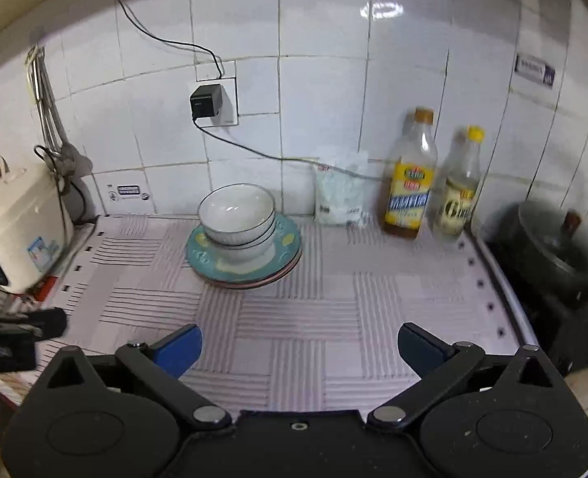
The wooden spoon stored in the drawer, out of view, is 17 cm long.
(1) Given the spot at pixel 483,323 and the spot at pixel 512,128, return the one closer to the camera.
Solution: Closer: the spot at pixel 483,323
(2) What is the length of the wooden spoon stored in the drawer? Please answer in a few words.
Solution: 17 cm
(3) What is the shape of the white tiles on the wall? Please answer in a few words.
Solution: Rectangular or nearly square
(4) How far off is the teal plate @ 287,240 from whoever took this picture? Round it.
Solution: Maybe 54 cm.
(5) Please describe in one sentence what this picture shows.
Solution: The picture shows a robotic gripper with blue-tipped fingers in front of a kitchen counter that holds stacked bowls on plates, two bottles, a plastic packet and a dark pot against a white tiled wall.
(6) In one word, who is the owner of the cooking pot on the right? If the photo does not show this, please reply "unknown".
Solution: Unknown
(7) I want to know how far the spot at pixel 260,309 is from the camera. Round it.
Solution: Roughly 46 cm.
(8) What's the camera's distance to the spot at pixel 555,320? Round it.
Solution: About 47 cm.
